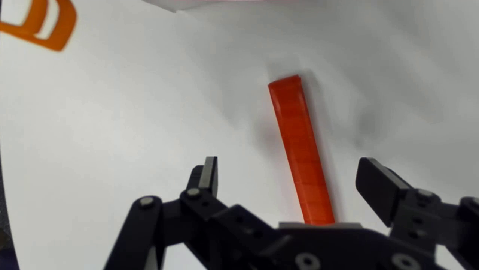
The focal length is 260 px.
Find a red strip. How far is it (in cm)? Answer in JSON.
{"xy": [302, 150], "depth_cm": 17.0}
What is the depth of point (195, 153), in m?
0.197
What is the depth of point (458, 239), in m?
0.106
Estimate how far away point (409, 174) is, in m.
0.172
